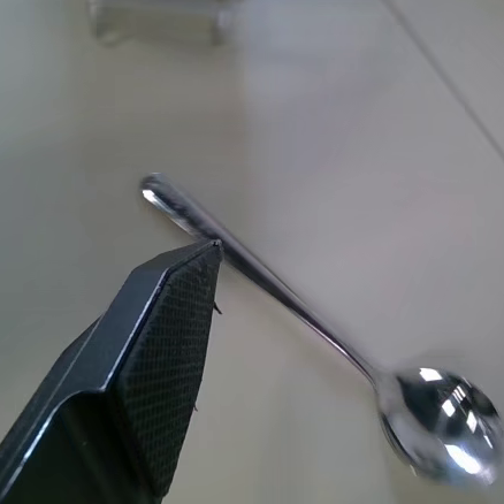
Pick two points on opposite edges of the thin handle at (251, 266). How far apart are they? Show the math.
Physical size ~ 12.1 cm
Opposite edges: (145, 179), (375, 368)
Apparent size = sqrt((375 - 145)**2 + (368 - 179)**2) = 298 px
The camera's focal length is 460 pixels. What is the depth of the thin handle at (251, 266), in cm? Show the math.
Distance = focal length * physical size / apparent size = 460 * 12.1 / 298 = 18.7 cm
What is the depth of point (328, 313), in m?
0.185
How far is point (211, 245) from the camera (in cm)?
9.8
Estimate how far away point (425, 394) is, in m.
0.180
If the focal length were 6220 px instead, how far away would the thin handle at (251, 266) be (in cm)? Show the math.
Distance = focal length * physical size / apparent size = 6220 * 12.1 / 298 = 252.6 cm
